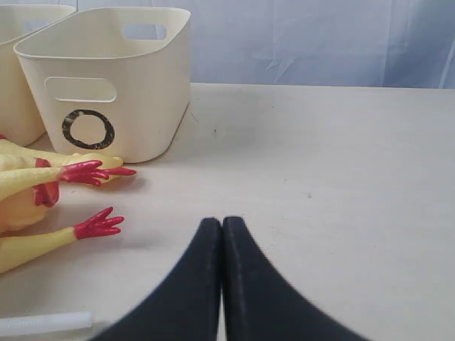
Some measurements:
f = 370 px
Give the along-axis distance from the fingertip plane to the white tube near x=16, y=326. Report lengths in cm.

11.3 cm ahead.

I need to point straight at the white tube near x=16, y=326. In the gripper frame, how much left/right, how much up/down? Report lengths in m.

It's 0.151 m left and 0.152 m down in the gripper's frame.

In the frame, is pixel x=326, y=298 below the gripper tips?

Yes.

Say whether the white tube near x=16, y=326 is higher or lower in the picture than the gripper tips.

In the picture, the white tube near x=16, y=326 appears lower than the gripper tips.

